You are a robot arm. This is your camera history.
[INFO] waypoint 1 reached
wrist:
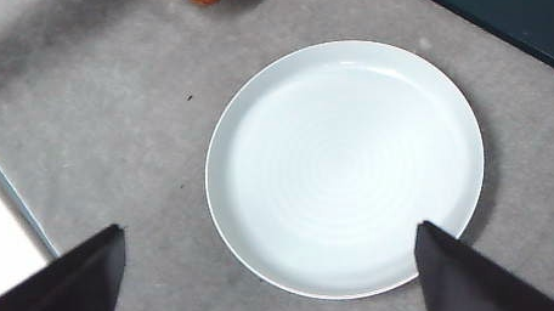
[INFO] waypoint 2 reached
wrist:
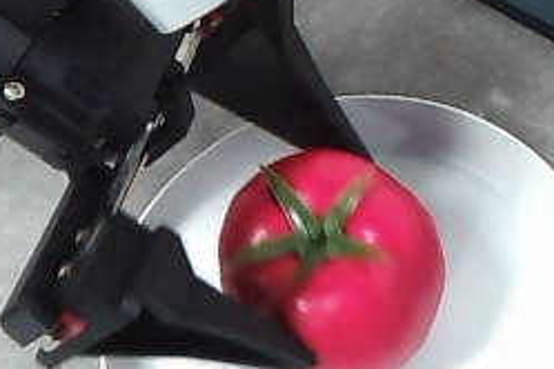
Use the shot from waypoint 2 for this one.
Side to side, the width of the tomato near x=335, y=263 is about 3 inches.
